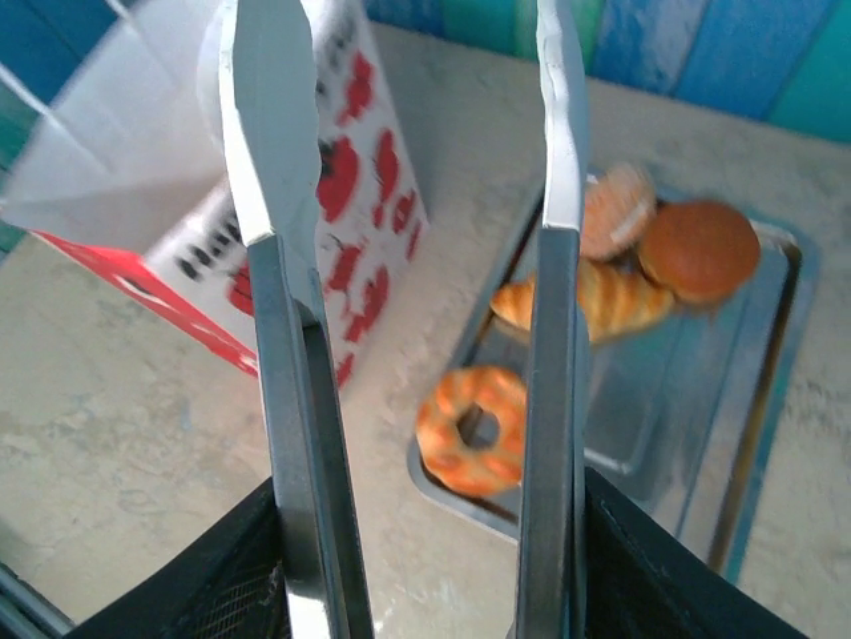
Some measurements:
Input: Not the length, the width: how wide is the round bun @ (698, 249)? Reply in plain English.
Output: The round bun @ (698, 249) measures 9 centimeters across.
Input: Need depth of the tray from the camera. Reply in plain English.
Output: The tray is at a depth of 43 centimeters.
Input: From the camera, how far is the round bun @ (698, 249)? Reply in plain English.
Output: The z-distance from the camera to the round bun @ (698, 249) is 43 centimeters.
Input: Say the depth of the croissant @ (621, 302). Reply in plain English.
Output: The estimated depth of the croissant @ (621, 302) from the camera is 43 centimeters.
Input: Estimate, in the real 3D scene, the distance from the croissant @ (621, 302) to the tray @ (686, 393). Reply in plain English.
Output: Straight-line distance, the croissant @ (621, 302) to the tray @ (686, 393): 9 centimeters.
